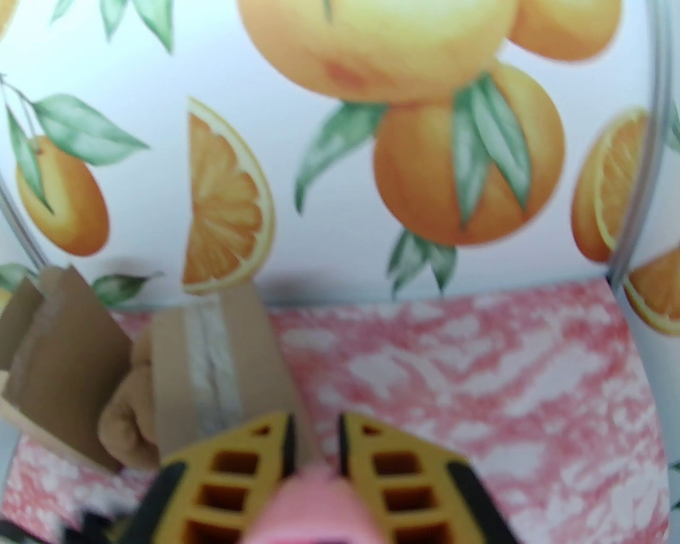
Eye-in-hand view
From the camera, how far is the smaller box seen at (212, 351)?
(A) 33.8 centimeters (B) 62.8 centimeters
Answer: A
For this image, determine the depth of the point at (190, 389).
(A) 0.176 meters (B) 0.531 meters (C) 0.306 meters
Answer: C
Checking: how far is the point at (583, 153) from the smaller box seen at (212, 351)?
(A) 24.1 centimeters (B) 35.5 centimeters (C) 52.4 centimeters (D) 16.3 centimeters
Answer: C
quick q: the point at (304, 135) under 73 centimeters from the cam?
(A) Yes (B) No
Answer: A
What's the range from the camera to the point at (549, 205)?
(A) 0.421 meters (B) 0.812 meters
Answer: A
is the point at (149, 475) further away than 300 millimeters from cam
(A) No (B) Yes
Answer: B
